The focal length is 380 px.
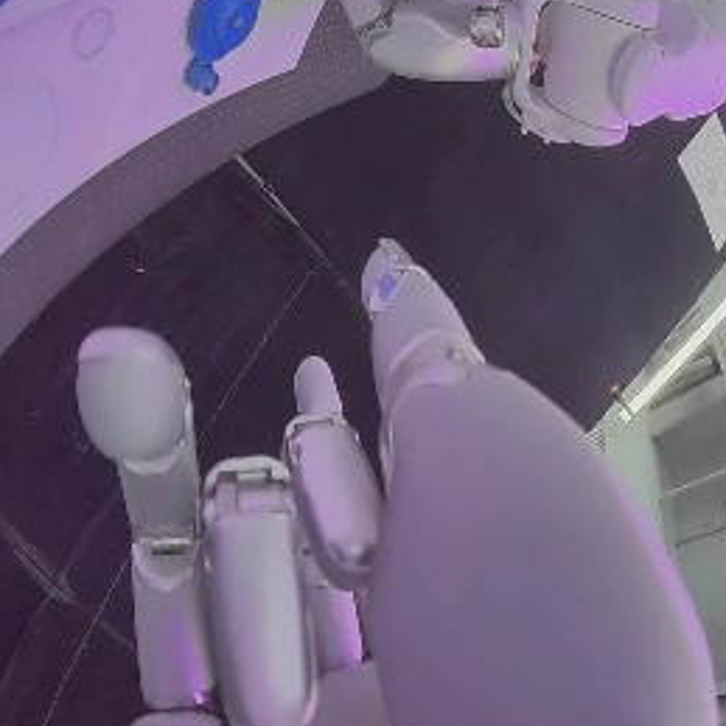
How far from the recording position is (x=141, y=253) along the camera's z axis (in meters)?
0.719

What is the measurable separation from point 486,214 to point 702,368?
2580mm

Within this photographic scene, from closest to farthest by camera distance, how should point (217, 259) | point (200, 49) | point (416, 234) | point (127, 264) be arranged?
point (200, 49)
point (127, 264)
point (217, 259)
point (416, 234)

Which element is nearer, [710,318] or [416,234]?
[416,234]

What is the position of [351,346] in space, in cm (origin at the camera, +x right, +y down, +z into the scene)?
(-2.8, -3.5, 97.0)

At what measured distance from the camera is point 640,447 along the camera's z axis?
7.201 ft

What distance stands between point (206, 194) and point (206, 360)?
301 millimetres

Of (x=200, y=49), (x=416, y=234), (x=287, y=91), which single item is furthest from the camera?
(x=416, y=234)

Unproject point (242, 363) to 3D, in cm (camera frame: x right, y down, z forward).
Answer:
(-27.0, -0.4, 83.4)

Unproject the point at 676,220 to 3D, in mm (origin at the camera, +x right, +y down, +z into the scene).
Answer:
(924, -390, 867)

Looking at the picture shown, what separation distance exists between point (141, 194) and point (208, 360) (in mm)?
528

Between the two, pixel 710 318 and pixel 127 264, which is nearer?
pixel 127 264

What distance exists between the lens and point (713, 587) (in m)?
1.652

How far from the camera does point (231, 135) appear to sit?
1.236ft

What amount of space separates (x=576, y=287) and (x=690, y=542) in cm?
238.9

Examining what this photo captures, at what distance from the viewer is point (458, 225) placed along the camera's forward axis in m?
0.981

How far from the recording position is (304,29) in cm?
34.0

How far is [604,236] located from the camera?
36.53 inches

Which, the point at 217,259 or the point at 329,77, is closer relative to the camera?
the point at 329,77

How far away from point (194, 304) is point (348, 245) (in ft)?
1.381

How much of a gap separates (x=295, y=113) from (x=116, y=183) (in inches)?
11.54

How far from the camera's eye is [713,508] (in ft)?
6.196

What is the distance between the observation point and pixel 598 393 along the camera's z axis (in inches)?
41.80
